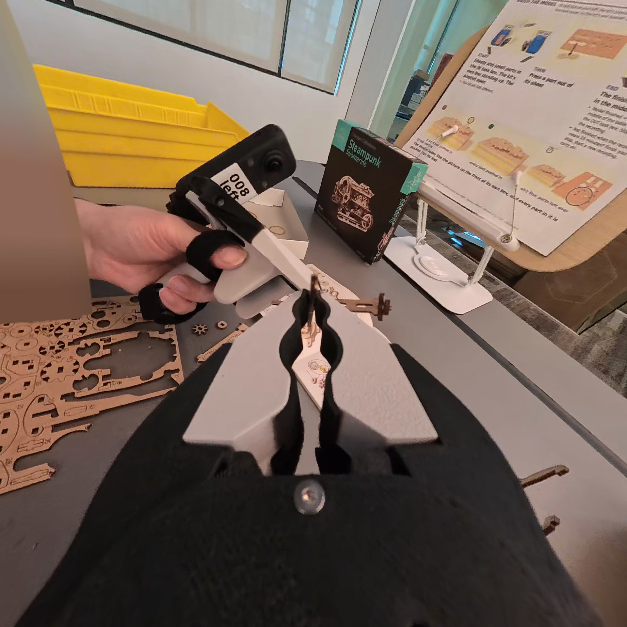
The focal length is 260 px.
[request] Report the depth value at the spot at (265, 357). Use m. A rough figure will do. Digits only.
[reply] 0.09
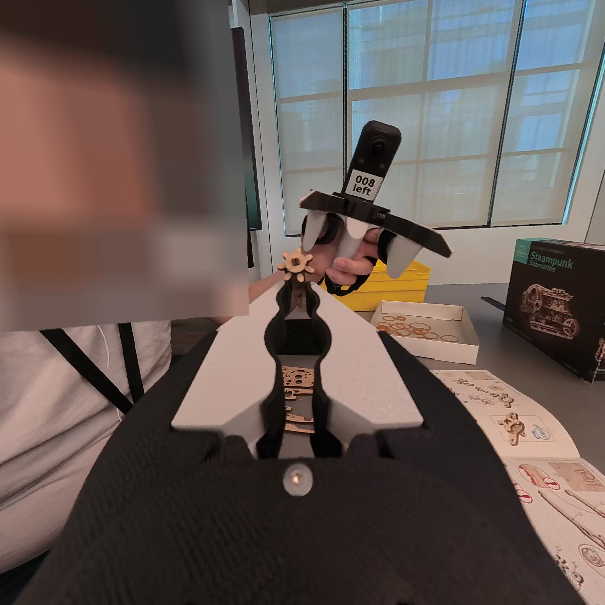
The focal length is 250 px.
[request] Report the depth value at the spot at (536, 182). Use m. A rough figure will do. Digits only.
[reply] 2.63
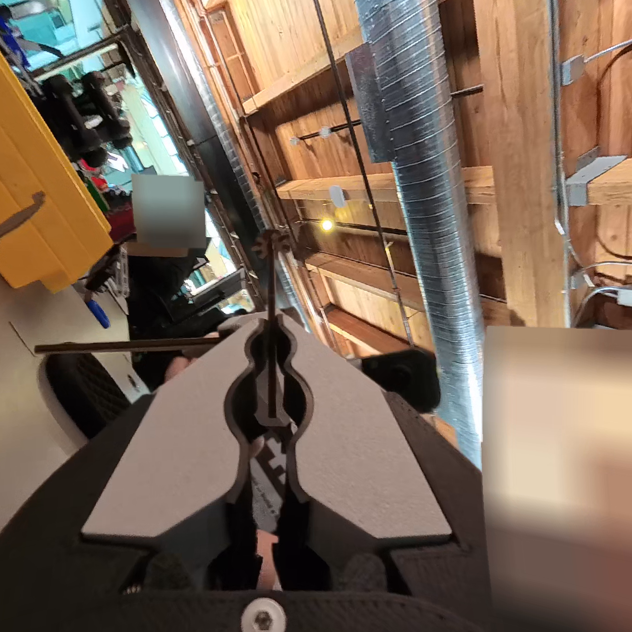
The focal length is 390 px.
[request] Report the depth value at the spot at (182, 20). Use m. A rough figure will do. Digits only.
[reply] 5.05
